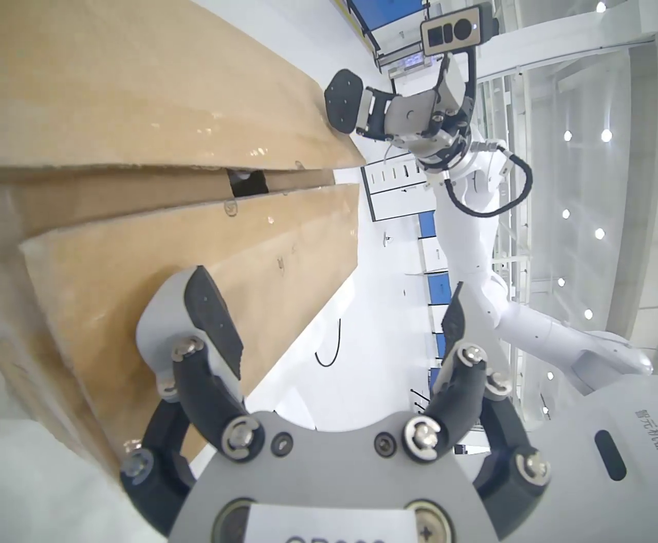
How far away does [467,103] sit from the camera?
21.5 centimetres

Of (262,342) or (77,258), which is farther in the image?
(262,342)

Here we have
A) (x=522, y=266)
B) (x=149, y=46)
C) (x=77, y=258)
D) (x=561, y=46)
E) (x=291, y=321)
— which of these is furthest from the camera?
(x=522, y=266)

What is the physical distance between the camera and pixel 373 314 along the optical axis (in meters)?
3.233

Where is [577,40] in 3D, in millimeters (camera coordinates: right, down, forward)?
(4769, -4562, 4031)

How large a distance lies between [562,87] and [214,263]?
8.642 meters

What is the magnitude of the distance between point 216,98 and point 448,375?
0.176 m

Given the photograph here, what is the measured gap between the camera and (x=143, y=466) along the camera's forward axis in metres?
0.061

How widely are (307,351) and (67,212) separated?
0.483 m

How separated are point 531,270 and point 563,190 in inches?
91.87

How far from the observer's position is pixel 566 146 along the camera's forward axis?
564.2 centimetres

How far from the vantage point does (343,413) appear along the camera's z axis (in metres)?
2.195

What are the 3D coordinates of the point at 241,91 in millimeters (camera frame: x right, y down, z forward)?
(-62, -119, 156)

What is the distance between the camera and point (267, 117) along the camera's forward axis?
175mm

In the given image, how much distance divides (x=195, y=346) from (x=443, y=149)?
0.300 m

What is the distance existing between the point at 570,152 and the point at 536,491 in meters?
8.595

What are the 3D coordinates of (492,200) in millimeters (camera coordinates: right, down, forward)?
(222, -101, 342)

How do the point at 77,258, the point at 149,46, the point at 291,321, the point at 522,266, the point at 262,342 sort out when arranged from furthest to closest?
1. the point at 522,266
2. the point at 291,321
3. the point at 262,342
4. the point at 149,46
5. the point at 77,258

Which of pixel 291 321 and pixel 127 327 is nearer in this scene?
pixel 127 327

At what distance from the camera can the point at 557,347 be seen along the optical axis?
441mm

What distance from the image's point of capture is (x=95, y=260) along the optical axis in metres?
0.076

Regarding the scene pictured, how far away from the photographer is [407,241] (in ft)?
18.475

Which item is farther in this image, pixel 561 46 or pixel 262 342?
pixel 561 46
